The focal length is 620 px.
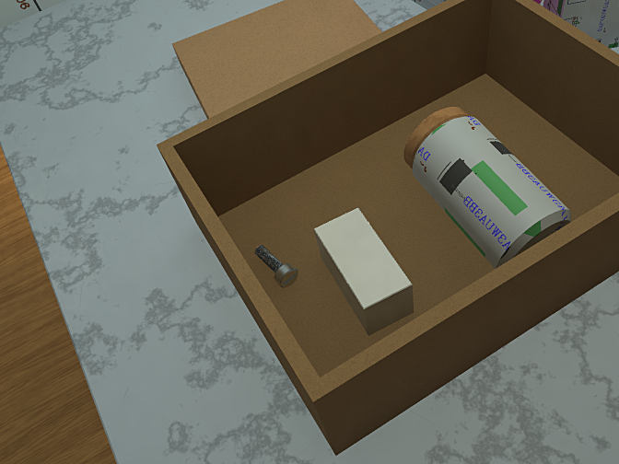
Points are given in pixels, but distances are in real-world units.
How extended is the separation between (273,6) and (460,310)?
0.564m

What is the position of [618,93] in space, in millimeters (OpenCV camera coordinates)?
(286, -128, 563)

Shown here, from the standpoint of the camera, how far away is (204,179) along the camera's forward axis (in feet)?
2.054

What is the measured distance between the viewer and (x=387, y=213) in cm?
63.9

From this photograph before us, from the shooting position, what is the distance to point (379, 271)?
1.767 ft

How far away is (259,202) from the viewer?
0.676 m

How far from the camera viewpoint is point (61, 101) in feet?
2.767

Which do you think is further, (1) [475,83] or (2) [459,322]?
(1) [475,83]

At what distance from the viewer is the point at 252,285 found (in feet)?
1.547

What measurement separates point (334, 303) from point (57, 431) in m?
0.963

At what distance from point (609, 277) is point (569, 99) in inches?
7.53

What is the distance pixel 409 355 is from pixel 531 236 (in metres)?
0.137

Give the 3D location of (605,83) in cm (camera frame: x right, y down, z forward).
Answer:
(27.8, -14.0, 57.2)

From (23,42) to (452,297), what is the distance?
810 mm

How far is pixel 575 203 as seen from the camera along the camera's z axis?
0.608 meters

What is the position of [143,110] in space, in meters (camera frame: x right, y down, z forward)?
(-0.215, -0.157, 0.805)

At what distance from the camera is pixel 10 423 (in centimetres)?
132.4

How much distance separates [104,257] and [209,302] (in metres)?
0.141

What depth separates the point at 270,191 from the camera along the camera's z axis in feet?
2.241
